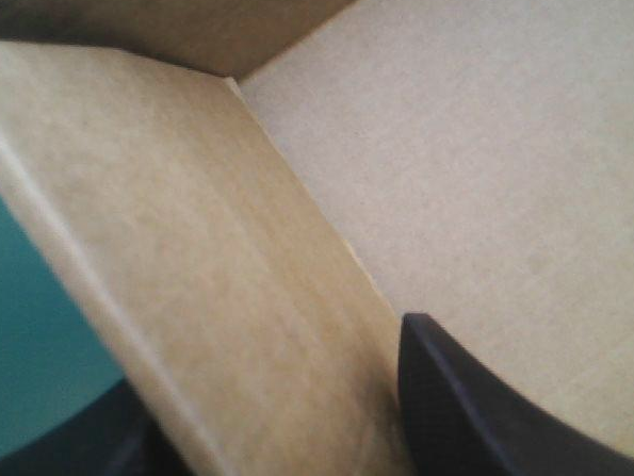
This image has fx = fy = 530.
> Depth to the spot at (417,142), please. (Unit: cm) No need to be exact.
17
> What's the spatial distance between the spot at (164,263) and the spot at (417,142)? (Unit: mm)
115
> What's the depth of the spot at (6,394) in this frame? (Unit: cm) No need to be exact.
27
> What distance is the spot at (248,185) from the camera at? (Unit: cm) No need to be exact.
12
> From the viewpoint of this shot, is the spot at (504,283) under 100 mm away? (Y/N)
N.
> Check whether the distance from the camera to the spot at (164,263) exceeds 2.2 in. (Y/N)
Y.
